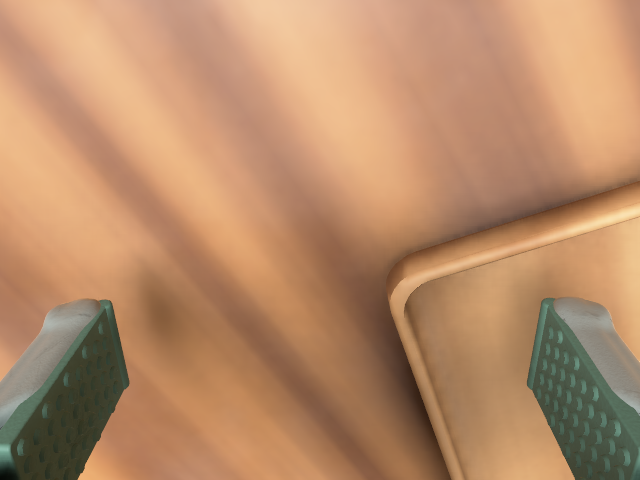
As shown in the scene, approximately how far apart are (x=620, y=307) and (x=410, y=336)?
6.3 centimetres

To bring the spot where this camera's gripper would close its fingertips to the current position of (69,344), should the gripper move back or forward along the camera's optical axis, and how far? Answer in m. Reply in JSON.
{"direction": "back", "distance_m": 0.020}

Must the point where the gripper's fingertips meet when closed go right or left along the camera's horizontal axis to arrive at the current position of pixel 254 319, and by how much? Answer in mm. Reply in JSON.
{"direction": "left", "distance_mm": 21}

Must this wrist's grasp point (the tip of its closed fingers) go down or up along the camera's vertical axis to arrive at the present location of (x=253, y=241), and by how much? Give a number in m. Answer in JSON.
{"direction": "up", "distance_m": 0.023}

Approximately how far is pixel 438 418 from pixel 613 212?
7.5cm

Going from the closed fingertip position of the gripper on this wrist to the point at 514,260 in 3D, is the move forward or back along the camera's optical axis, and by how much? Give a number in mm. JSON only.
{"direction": "forward", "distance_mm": 21}

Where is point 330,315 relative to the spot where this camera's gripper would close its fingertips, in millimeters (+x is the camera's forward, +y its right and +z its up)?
(34, 2, 1)

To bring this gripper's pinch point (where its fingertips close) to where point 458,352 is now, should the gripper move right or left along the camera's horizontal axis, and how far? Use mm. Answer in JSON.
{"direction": "right", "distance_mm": 40}

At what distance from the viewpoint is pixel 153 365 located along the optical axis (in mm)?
176

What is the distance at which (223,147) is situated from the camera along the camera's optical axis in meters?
0.145

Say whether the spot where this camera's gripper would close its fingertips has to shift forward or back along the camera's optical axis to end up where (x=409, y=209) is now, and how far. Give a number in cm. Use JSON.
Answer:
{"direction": "forward", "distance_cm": 1.9}

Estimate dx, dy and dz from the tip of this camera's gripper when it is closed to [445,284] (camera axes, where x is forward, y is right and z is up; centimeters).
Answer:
(2.4, 3.4, 1.1)

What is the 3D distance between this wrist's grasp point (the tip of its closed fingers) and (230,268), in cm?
4.1

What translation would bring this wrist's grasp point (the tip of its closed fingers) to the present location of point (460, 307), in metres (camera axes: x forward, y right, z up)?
(0.028, 0.039, 0.004)

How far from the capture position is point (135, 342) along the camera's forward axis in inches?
6.77

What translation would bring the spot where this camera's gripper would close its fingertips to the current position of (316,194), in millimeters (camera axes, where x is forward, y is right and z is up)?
(17, -2, 36)

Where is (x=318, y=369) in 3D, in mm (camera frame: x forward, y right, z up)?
(178, 0, -40)

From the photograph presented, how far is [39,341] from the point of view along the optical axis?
116 mm

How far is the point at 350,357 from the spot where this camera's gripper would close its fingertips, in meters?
0.044

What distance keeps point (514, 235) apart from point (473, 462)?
0.088 metres
